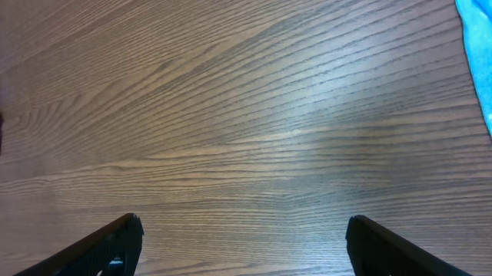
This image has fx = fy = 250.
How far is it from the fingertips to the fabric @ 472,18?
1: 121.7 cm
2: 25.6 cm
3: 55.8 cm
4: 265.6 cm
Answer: 2
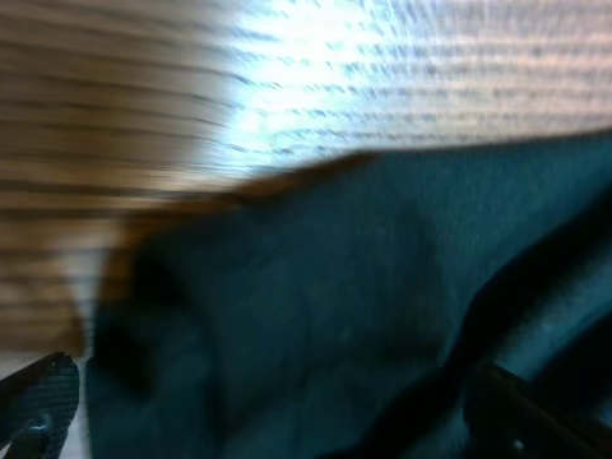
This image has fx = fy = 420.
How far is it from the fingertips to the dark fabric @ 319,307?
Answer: 2.1 cm
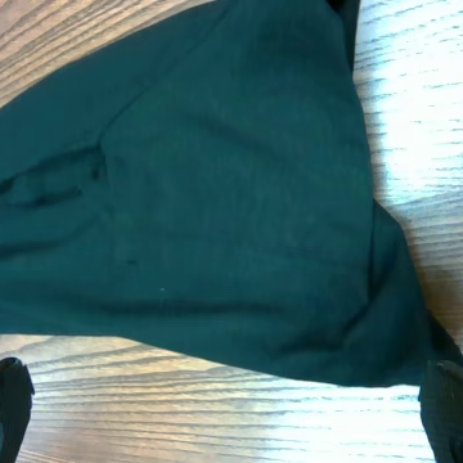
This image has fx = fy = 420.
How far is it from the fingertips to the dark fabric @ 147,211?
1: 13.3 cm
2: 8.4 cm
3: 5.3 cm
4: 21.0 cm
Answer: 4
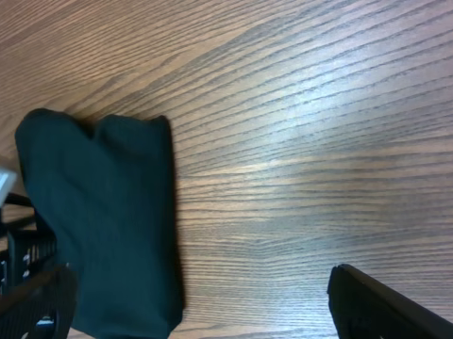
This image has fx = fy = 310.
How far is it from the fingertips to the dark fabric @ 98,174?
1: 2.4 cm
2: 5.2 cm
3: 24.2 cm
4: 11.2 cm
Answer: 3
